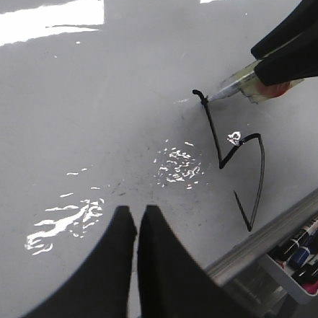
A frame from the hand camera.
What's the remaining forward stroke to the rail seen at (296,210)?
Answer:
The rail seen at (296,210) is 20.4 cm ahead.
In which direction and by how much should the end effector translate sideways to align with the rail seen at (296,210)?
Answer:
Estimate: 16.0 cm to the right.
